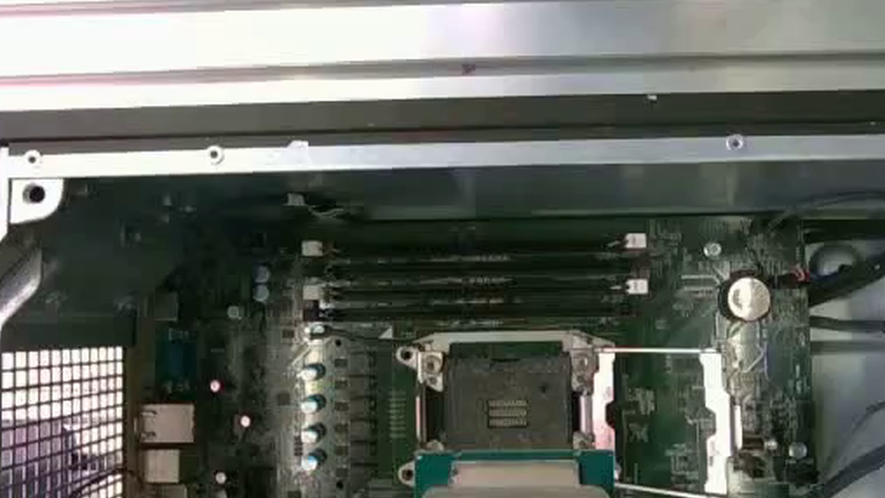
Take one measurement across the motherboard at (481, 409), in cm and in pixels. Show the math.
True span ≈ 28.3 cm
Edges: (194, 408), (813, 412)
Span in the image = √((813 − 194)² + (412 − 408)²) = 619 px
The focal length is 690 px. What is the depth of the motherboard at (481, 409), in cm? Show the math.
Depth = focal length × true span / span in the image = 690 × 28.3 / 619 = 31.5 cm
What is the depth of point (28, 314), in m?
0.215
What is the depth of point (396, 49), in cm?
36.4
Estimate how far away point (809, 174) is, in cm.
25.1
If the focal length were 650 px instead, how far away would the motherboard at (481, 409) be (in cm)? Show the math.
Depth = focal length × true span / span in the image = 650 × 28.3 / 619 = 29.7 cm
